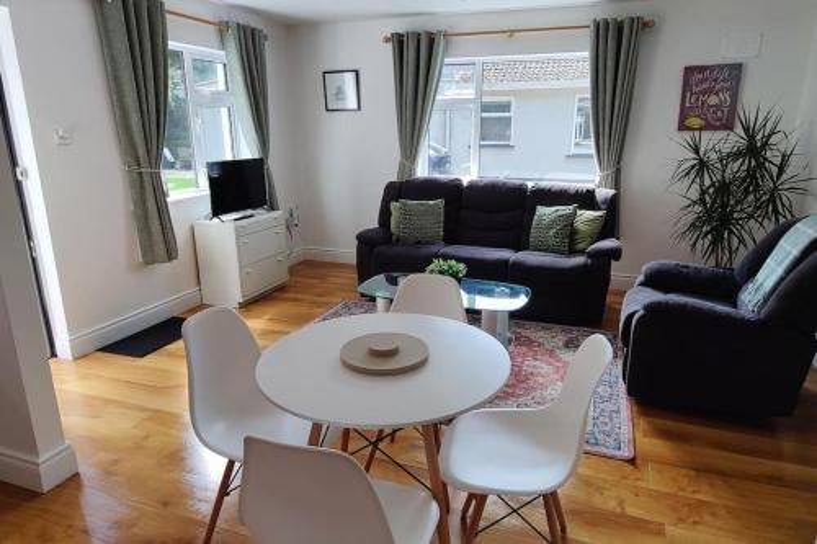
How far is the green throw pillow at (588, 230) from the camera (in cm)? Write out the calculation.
Endpoints: (581, 209), (581, 252)
Real span: about 33.5 cm
Span in the image = 252 - 209 = 43 px
Focal length: about 520 px
Depth = focal length * real span / span in the image = 520 * 33.5 / 43 = 405.1 cm
